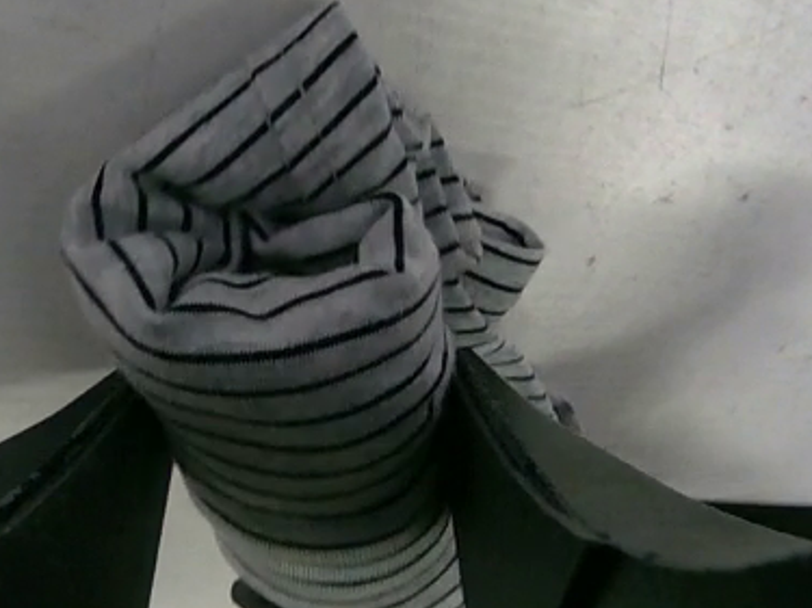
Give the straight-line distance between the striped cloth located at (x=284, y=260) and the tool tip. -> Looks like 0.035 metres.
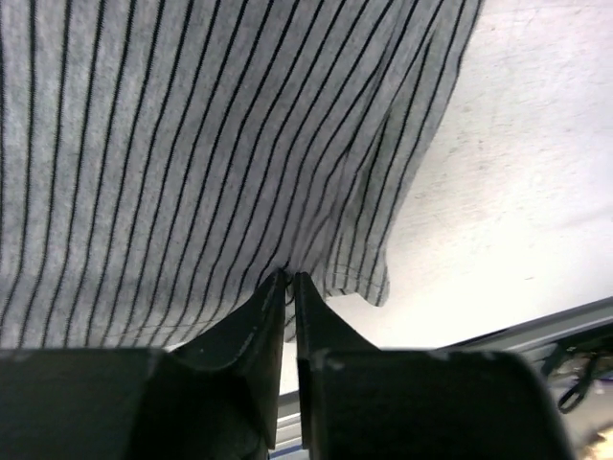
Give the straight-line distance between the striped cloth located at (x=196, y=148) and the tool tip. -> Looks like 0.061 metres.
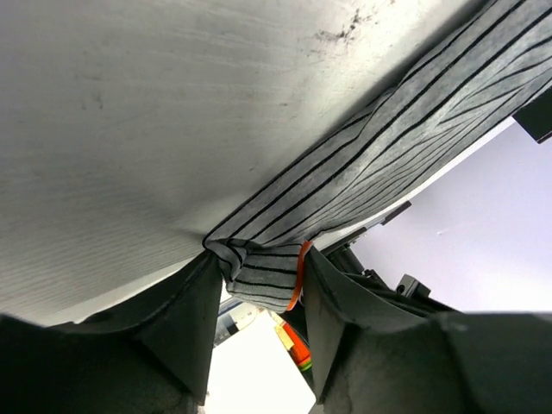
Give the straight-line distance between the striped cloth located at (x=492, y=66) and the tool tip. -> Looks like 0.104 metres.
